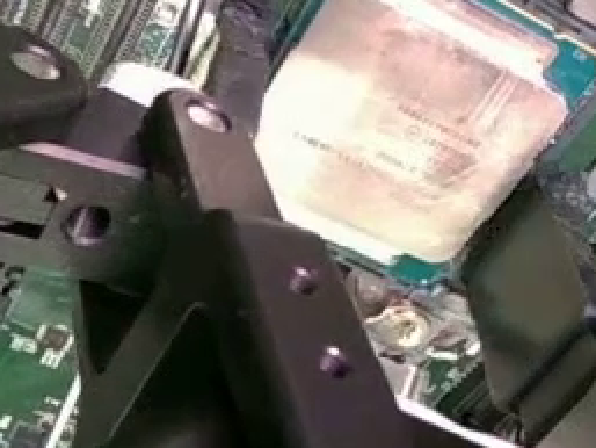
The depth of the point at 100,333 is 109 mm.
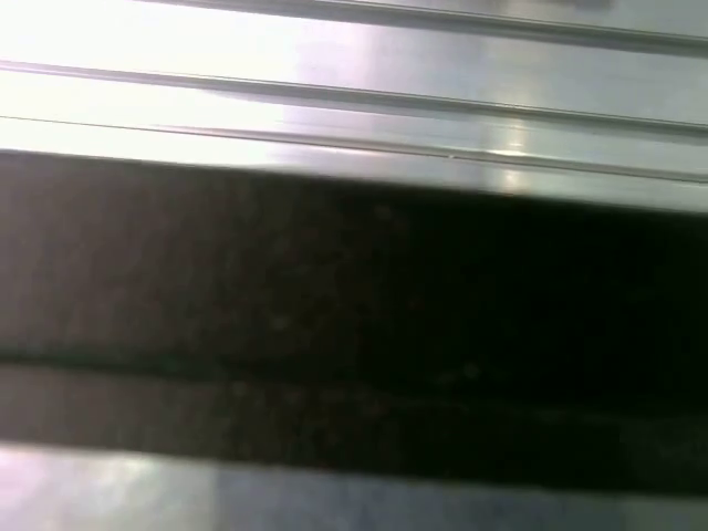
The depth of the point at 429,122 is 197 mm.
